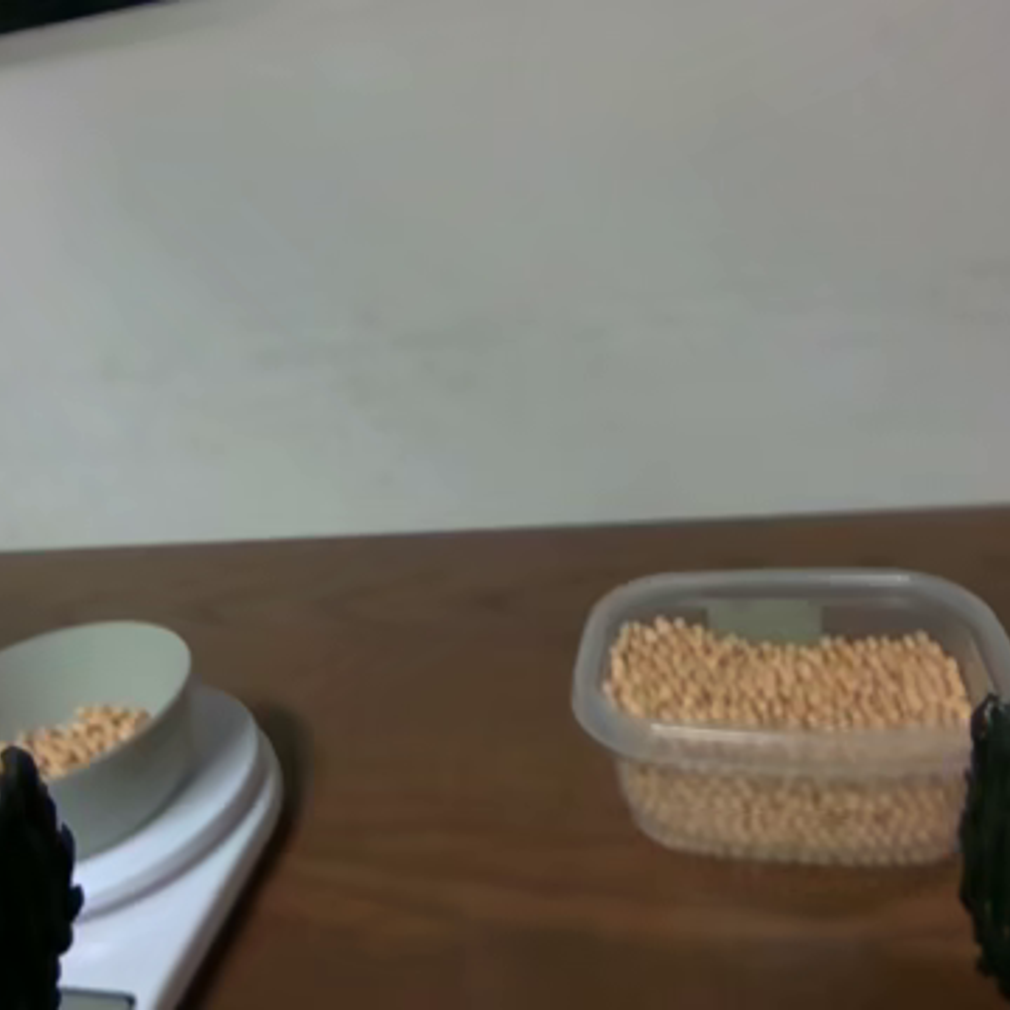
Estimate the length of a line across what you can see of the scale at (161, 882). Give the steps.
Actual size ≈ 4.7 cm
Opposite edges: (123, 839), (231, 899)
Size in the image = √((231 − 123)² + (899 − 839)²) = 124 px
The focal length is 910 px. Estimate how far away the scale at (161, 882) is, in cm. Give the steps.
Distance from the camera = focal length × actual size ÷ size in the image = 910 × 4.7 ÷ 124 = 34.5 cm
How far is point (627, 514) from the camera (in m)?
0.638
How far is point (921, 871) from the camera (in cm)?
33.3
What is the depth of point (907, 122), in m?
0.511
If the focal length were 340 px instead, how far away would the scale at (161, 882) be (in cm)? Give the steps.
Distance from the camera = focal length × actual size ÷ size in the image = 340 × 4.7 ÷ 124 = 12.9 cm
